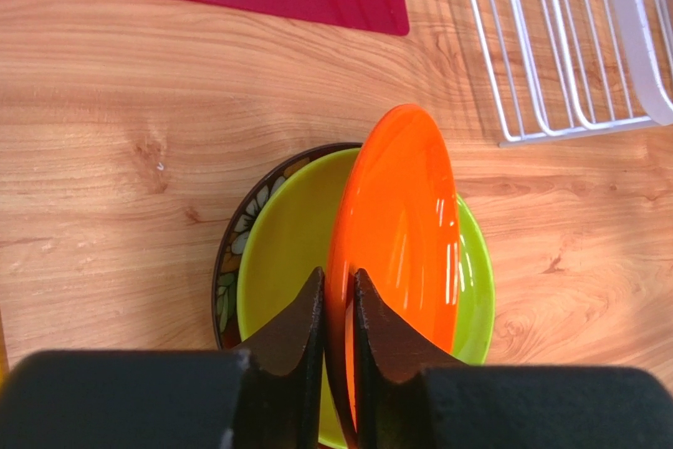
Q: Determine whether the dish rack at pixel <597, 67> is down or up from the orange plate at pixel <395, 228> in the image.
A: Up
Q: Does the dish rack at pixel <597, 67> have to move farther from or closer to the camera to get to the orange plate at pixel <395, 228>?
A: Closer
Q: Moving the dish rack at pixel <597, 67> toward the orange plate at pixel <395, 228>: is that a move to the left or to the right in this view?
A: Left
